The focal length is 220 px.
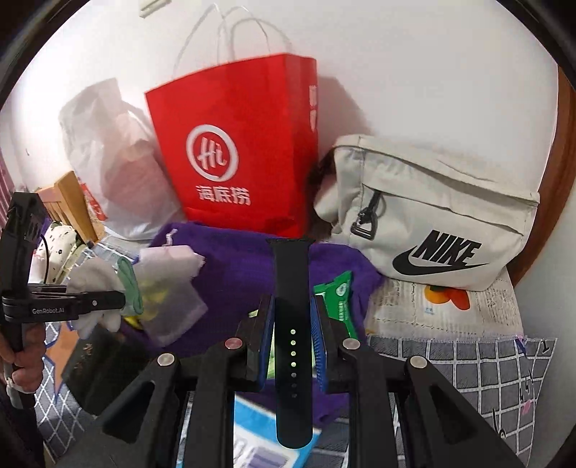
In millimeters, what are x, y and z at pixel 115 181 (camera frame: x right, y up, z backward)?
(-297, 107, -272)

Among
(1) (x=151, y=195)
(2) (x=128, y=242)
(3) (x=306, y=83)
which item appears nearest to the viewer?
(3) (x=306, y=83)

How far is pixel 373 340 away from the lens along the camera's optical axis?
23.0 centimetres

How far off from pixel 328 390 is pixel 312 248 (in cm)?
24.1

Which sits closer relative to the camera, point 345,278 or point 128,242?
point 345,278

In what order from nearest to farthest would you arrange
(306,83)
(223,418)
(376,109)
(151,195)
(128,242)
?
(223,418) → (306,83) → (376,109) → (151,195) → (128,242)

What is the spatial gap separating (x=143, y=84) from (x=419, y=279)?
636mm

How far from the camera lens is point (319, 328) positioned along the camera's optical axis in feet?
0.288

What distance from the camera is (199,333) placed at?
244mm

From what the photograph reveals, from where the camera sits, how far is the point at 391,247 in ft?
0.840

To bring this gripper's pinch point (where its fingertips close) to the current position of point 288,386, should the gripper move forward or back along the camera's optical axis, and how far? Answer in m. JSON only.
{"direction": "back", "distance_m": 0.032}

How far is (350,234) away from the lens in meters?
0.283

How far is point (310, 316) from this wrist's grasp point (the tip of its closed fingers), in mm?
19

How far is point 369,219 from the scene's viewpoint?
0.263 metres

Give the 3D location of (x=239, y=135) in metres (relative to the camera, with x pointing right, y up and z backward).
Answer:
(-0.063, 0.131, -0.236)

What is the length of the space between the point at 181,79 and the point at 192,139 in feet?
0.292

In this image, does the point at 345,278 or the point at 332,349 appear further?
the point at 345,278

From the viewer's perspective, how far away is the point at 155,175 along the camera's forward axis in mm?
340

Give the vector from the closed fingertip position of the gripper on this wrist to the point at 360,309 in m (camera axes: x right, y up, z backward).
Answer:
(0.074, -0.035, -0.103)

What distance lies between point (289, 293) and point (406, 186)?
0.191 metres

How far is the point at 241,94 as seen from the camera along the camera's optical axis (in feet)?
0.656

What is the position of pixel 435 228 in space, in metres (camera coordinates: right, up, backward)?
(0.167, 0.019, -0.222)

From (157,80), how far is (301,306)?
0.498m

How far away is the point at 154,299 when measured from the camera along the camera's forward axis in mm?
229

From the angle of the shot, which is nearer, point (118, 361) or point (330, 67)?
point (118, 361)

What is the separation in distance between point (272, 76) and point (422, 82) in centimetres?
22.5

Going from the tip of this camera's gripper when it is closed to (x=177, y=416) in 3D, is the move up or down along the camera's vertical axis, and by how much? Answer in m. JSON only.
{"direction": "down", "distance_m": 0.018}
